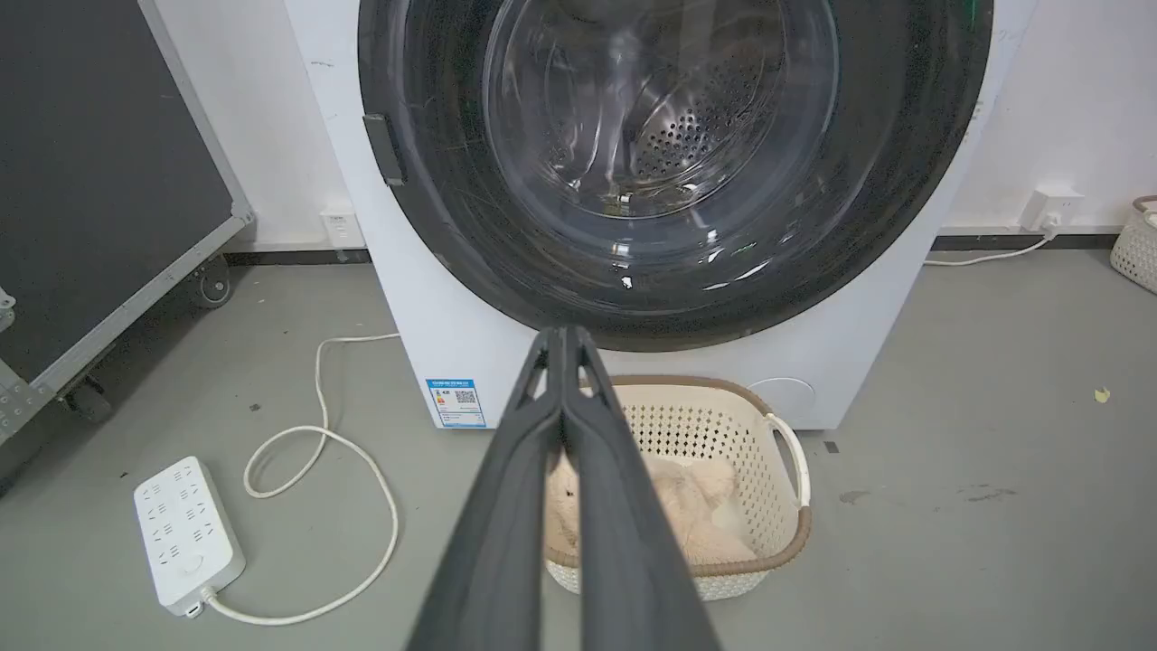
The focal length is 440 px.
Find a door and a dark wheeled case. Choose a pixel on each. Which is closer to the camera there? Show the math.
Door: at (435, 181), depth: about 40.6 cm
Dark wheeled case: at (98, 181), depth: about 74.2 cm
Depths: 40.6 < 74.2
Closer: door
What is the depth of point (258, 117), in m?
0.952
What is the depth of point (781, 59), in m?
0.385
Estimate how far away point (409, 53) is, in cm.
34.7
